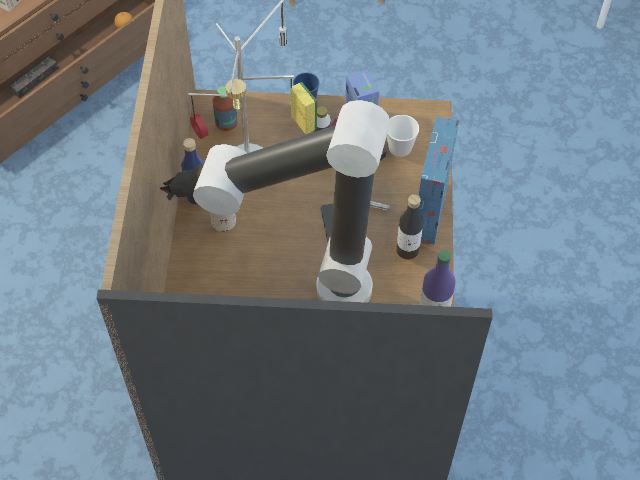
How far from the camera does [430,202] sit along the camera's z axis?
2.739 metres

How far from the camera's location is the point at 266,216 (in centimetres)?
293.9

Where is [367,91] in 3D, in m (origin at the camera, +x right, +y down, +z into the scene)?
(0.128, -0.401, 2.961)

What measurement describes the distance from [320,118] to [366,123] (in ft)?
2.529

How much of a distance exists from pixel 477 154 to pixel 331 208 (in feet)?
4.608

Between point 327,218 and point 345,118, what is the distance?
69.8cm

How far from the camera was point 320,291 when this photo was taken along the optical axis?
2.773 metres

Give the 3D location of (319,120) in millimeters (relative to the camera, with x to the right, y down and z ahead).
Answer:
(-1, -327, 3001)

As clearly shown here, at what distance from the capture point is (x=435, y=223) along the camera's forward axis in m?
2.809

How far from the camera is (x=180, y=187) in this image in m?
2.530

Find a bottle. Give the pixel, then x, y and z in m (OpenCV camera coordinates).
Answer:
(439, 283), at (0.281, 0.102, 2.577)

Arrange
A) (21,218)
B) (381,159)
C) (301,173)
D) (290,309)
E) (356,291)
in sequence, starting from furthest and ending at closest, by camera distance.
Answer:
(21,218) → (381,159) → (356,291) → (301,173) → (290,309)

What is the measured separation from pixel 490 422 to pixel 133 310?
1764 mm

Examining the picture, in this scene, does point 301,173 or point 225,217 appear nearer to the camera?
point 301,173

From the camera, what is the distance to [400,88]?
14.372 feet

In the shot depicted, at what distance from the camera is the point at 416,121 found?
300.4 centimetres

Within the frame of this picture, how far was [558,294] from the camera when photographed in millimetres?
3868

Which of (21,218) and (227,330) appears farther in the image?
(21,218)
